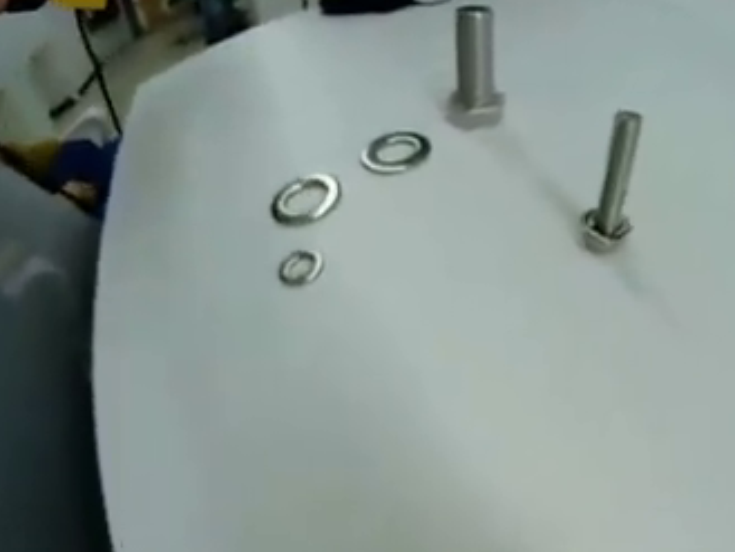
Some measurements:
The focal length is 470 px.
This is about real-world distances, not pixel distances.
Query: How long would a straight line from point <628, 349> to point <691, 88> be?
Result: 24.5 cm
Query: Now determine: point <628, 349> or point <191, 200>, which is farther from the camera?
Result: point <191, 200>
Query: Camera distance of point <275, 313>?
Result: 19.0 cm
Query: Is point <398, 229> further back in the scene than point <503, 282>?
Result: yes
Query: Estimate the real-world distance between point <191, 200> and point <503, 282>.
Result: 19.0 cm
Query: Which is the more faraway one, point <691, 88> or point <682, 233>?
Result: point <691, 88>
